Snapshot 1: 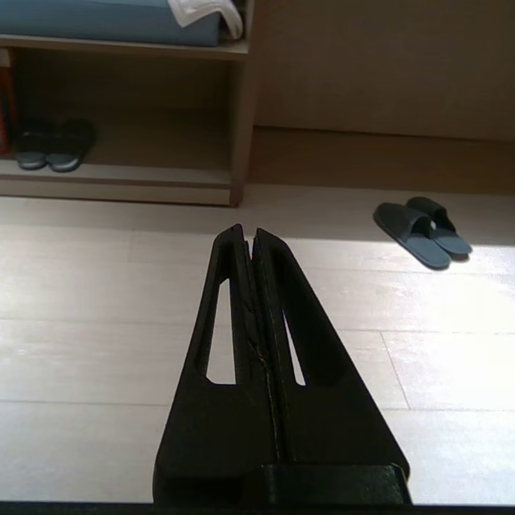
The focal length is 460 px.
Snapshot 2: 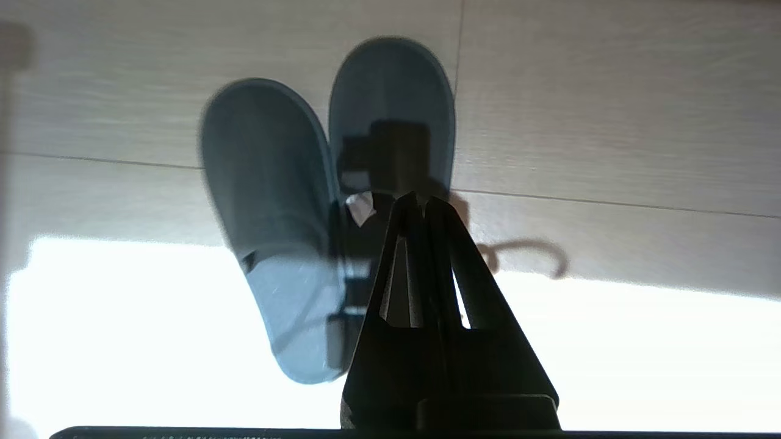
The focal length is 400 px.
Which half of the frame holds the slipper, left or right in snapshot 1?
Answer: right
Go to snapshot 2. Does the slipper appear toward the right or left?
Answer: left
